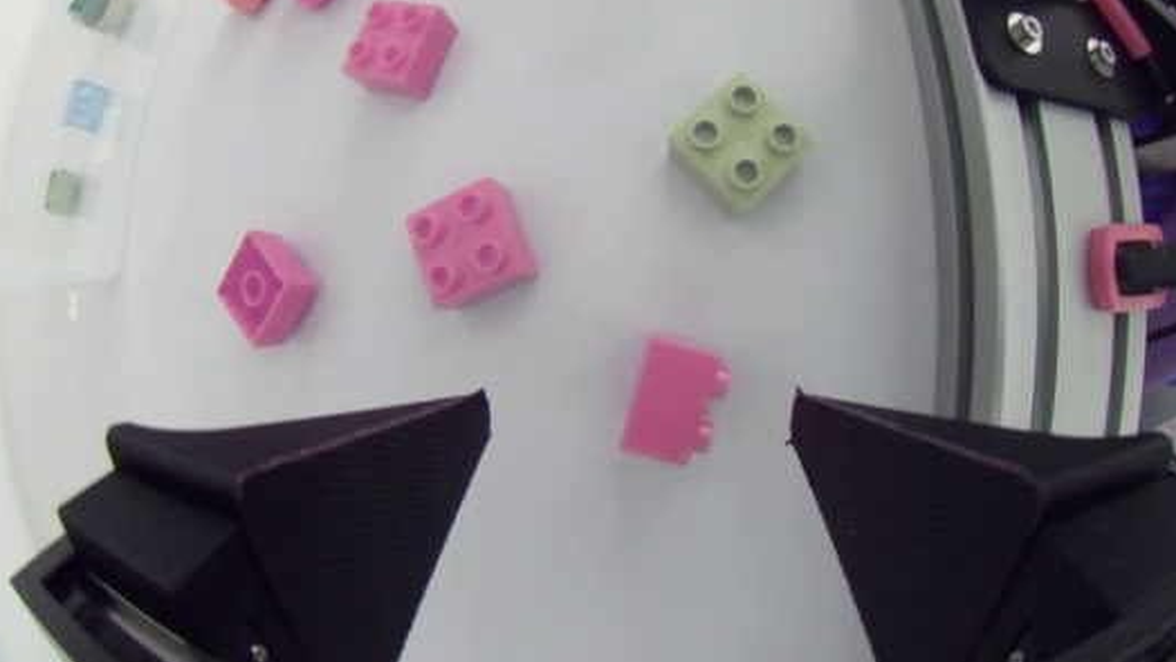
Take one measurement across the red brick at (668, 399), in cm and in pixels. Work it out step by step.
Actual span ≈ 2.1 cm
Edge pixels: (632, 389), (708, 411)
Span in pixels = √((708 − 632)² + (411 − 389)²) = 79 px
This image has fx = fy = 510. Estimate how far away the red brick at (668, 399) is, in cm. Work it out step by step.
Depth = focal length × actual span ÷ span in pixels = 510 × 2.1 ÷ 79 = 13.6 cm
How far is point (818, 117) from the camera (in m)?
0.16
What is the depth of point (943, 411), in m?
0.15
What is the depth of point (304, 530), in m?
0.04
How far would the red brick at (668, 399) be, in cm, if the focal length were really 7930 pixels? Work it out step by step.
Depth = focal length × actual span ÷ span in pixels = 7930 × 2.1 ÷ 79 = 210.8 cm
